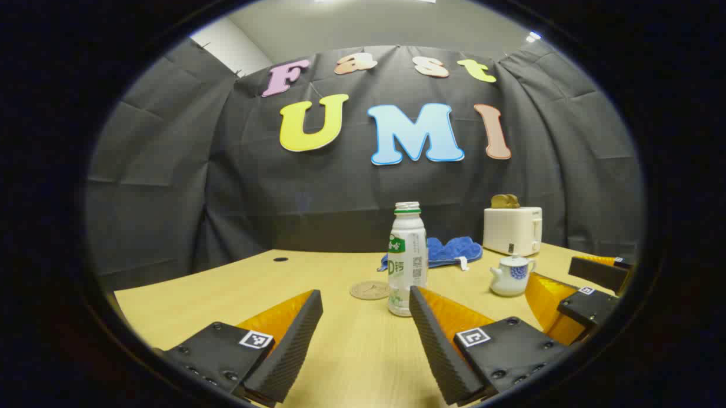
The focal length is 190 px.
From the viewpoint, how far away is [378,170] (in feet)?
2.35

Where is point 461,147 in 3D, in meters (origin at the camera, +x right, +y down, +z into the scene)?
(0.413, -0.273, 0.680)

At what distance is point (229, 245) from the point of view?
0.77 m

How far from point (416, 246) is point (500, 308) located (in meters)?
0.21

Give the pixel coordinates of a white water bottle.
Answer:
[407, 260]

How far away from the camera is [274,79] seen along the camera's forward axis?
0.84m

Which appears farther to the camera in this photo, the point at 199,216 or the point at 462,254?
the point at 199,216

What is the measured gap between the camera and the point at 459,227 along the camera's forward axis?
0.68 meters

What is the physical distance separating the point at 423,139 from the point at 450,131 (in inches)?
5.20

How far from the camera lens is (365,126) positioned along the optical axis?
735 mm

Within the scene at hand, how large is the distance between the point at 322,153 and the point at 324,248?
461 millimetres

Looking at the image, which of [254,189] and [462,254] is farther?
[254,189]

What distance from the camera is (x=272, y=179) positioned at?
2.568 ft

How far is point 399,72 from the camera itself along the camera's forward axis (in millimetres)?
735

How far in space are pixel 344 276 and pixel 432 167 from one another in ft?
1.79

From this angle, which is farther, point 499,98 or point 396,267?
point 499,98

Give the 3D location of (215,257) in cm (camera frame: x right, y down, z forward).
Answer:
(-80.1, 31.9, 74.5)

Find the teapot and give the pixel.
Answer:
(510,276)

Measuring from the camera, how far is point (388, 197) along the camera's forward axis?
27.95 inches

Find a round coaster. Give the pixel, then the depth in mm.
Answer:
(370, 290), 381 mm
